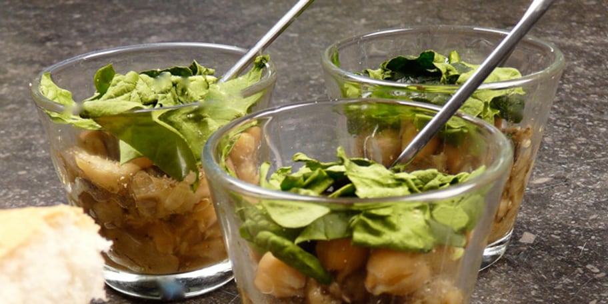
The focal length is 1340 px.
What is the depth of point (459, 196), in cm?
30.6
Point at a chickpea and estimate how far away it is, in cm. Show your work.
Position in the image: (395, 272)
Edge pixels: (367, 273), (430, 270)
Apparent size = sqrt((430 - 367)^2 + (273 - 270)^2) = 63 px
True size ≈ 1.4 cm
Depth = focal length * true size / apparent size = 1340 * 1.4 / 63 = 29.8 cm
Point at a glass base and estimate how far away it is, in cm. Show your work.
Position in the image: (169, 282)
Edge pixels: (107, 285), (231, 278)
Apparent size = sqrt((231 - 107)^2 + (285 - 278)^2) = 124 px
True size ≈ 3.6 cm
Depth = focal length * true size / apparent size = 1340 * 3.6 / 124 = 38.9 cm
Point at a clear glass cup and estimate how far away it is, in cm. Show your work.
Position in the image: (139, 187)
Edge pixels: (115, 49), (169, 299)
Apparent size = sqrt((169 - 115)^2 + (299 - 49)^2) = 256 px
True size ≈ 7.2 cm
Depth = focal length * true size / apparent size = 1340 * 7.2 / 256 = 37.7 cm
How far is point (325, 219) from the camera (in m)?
0.30
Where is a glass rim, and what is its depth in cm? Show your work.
Position in the image: (423, 197)
Edge pixels: (204, 154), (511, 162)
Apparent size = sqrt((511 - 204)^2 + (162 - 154)^2) = 307 px
True size ≈ 7.3 cm
Depth = focal length * true size / apparent size = 1340 * 7.3 / 307 = 31.9 cm
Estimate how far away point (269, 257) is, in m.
0.32
